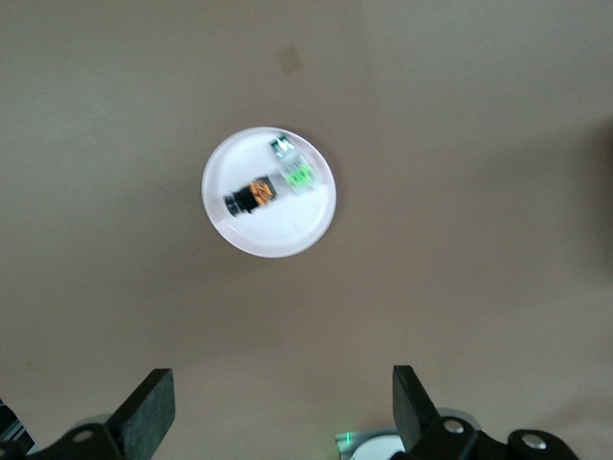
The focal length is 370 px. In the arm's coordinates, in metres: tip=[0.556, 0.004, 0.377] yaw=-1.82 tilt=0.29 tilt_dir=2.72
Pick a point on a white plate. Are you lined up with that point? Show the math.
White plate: pixel (280, 229)
Spot straight below the gripper: (314, 180)
Error right in the picture ≈ -0.052 m
Error up in the picture ≈ -0.075 m
Picture right, in the arm's axes = (cos(yaw), sin(yaw)) = (cos(-1.82), sin(-1.82)) = (-0.247, -0.969)
Picture up, in the arm's axes = (-sin(yaw), cos(yaw)) = (0.969, -0.247)
Move = error right × picture right + error up × picture up = -0.052 × (-0.247, -0.969) + (-0.075) × (0.969, -0.247) = (-0.060, 0.069) m
Goal = tip + move = (0.556, 0.004) + (-0.060, 0.069) = (0.496, 0.073) m
Length of the move = √((-0.060)² + 0.069²) = 0.091 m
Lined up (within 0.02 m)? 0.091 ≥ 0.02, so no
